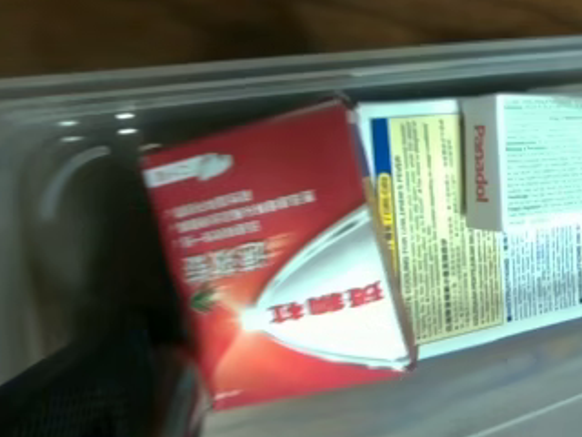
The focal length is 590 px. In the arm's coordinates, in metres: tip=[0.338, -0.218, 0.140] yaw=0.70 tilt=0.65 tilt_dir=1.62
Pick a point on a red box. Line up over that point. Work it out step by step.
Red box: pixel (275, 254)
Spot straight below the gripper: (234, 258)
Offset right in the picture: about 0.012 m
Offset up in the picture: about 0.002 m
Picture right, in the arm's axes = (cos(yaw), sin(yaw)) = (cos(0.70), sin(0.70)) = (0.765, 0.644)
Picture up, in the arm's axes = (-sin(yaw), cos(yaw)) = (-0.644, 0.765)
Move = offset right * picture right + offset up * picture up = 0.012 * (0.765, 0.644) + 0.002 * (-0.644, 0.765) = (0.008, 0.009) m
New position = tip + move = (0.338, -0.218) + (0.008, 0.009) = (0.346, -0.209) m
Distance to move = sqrt(0.008^2 + 0.009^2) = 0.012 m
Lined up already (within 0.02 m)? 0.012 < 0.02, so yes
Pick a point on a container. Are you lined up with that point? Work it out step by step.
Container: pixel (11, 243)
Spot straight below the gripper: (234, 258)
Offset right in the picture: about -0.065 m
Offset up in the picture: about 0.001 m
Picture right, in the arm's axes = (cos(yaw), sin(yaw)) = (cos(0.70), sin(0.70)) = (0.765, 0.644)
Picture up, in the arm's axes = (-sin(yaw), cos(yaw)) = (-0.644, 0.765)
Move = offset right * picture right + offset up * picture up = -0.065 * (0.765, 0.644) + 0.001 * (-0.644, 0.765) = (-0.050, -0.041) m
New position = tip + move = (0.338, -0.218) + (-0.050, -0.041) = (0.288, -0.259) m
Distance to move = sqrt((-0.050)^2 + (-0.041)^2) = 0.065 m
Lined up (within 0.02 m)? 0.065 >= 0.02, so no
